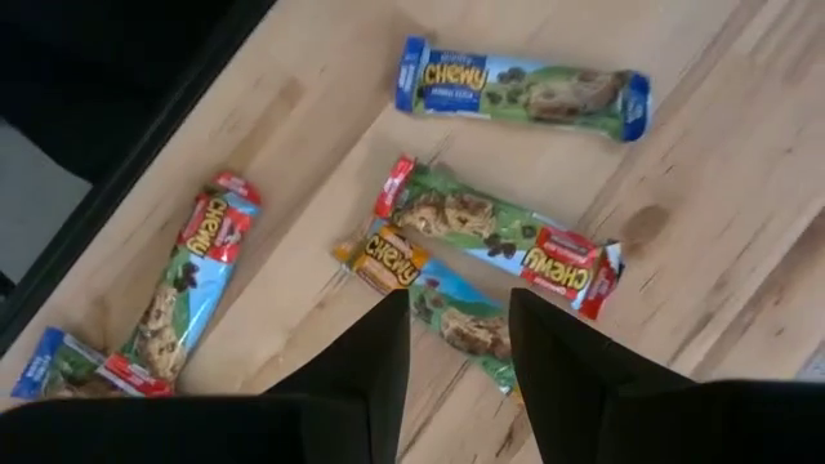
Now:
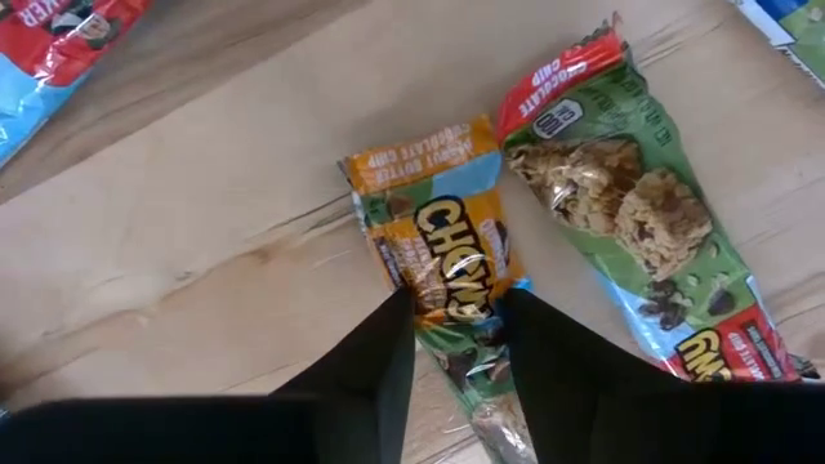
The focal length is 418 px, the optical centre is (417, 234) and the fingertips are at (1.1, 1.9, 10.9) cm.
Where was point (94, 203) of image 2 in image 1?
[250, 311]
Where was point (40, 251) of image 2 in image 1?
[235, 342]
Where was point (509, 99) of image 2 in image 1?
[379, 202]
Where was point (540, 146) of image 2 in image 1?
[402, 210]
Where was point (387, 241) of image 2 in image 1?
[361, 272]
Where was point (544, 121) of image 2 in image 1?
[399, 202]
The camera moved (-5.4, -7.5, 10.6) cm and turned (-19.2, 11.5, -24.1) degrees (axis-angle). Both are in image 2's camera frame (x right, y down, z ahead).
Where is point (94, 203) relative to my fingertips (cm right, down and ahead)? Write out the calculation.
Same point in image 1: (250, 311)
Lens distortion: small
With the camera's turn undone = (250, 311) rotated by (19.2, -11.5, 24.1) degrees = (150, 69)
Shift in y = 69 - 203 = -134 px
Pixels from centre = 69 - 234 = -165 px
Depth = (focal length · move down - pixels from centre · move ahead) / shift = (418 · (-7.5) - (-165) · 10.6) / (-134) = (-3135 - (-1749)) / (-134) = -1386 / (-134) = 10.3 cm
Right of the camera = (x - centre x) · depth / focal length = (94 - 417) · 10.3 / 418 = -8.0 cm
Down from the camera = (y - centre y) · depth / focal length = (203 - 234) · 10.3 / 418 = -0.8 cm
Offset = (right, down, depth) - fingertips = (-8.0, -0.8, 10.3) - (1.1, 1.9, 10.9) = (-9.1, -2.7, -0.6) cm
Between the fingers? no
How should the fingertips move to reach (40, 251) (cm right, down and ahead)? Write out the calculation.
Same point in image 1: (235, 342)
Lens distortion: small
With the camera's turn undone = (235, 342) rotated by (19.2, -11.5, 24.1) degrees = (123, 95)
Shift in y = 95 - 251 = -156 px
Pixels from centre = 95 - 234 = -139 px
Depth = (focal length · move down - pixels from centre · move ahead) / shift = (418 · (-7.5) - (-139) · 10.6) / (-156) = (-3135 - (-1473.4)) / (-156) = -1661.6 / (-156) = 10.7 cm
Right of the camera ≈ -9.8 cm
Down from the camera ≈ 0.5 cm
Offset = (right, down, depth) - fingertips = (-9.8, 0.5, 10.7) - (1.1, 1.9, 10.9) = (-10.9, -1.4, -0.2) cm
Between the fingers? no
